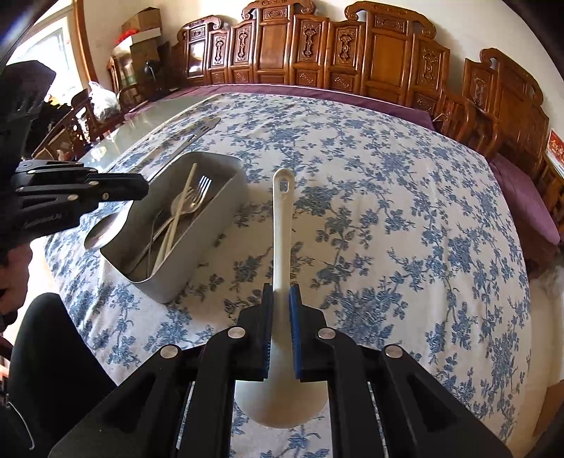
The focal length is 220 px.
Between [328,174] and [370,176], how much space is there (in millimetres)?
73

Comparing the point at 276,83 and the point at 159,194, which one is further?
the point at 276,83

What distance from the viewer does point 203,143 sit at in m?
0.429

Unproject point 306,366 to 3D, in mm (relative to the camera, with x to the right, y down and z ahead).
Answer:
(9, 45, 66)

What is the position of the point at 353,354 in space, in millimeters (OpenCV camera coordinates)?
(25, 41, 65)

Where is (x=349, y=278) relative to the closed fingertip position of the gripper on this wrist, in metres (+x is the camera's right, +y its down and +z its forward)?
(0.074, 0.008, 0.097)

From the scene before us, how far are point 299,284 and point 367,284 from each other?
0.076m

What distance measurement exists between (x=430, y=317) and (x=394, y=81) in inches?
48.53

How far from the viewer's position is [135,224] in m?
0.257

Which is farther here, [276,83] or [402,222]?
[276,83]

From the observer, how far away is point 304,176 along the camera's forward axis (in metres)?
0.333

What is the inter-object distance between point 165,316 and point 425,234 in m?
0.347

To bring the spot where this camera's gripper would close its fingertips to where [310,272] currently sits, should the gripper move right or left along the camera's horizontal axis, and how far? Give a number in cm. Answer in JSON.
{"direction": "right", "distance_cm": 3.1}

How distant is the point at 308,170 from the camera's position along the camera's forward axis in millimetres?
343

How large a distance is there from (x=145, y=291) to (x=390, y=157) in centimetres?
45.3

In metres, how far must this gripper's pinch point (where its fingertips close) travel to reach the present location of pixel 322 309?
0.096

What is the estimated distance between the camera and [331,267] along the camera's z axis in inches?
9.28

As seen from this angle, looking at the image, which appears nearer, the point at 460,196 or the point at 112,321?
the point at 112,321

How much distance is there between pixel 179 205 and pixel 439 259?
35.4 centimetres

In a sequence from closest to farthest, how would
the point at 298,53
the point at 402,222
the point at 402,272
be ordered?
1. the point at 402,272
2. the point at 402,222
3. the point at 298,53

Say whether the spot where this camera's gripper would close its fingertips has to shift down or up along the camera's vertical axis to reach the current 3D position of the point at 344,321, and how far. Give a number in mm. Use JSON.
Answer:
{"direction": "down", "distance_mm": 46}

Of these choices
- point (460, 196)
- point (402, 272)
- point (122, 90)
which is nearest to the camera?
point (402, 272)

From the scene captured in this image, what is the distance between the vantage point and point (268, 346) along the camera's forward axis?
7.6cm

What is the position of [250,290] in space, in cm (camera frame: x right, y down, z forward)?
(-3.2, 5.6, 22.4)

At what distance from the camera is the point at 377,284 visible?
0.721 ft

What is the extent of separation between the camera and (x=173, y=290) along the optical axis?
21.1 cm

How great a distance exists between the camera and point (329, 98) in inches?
35.51
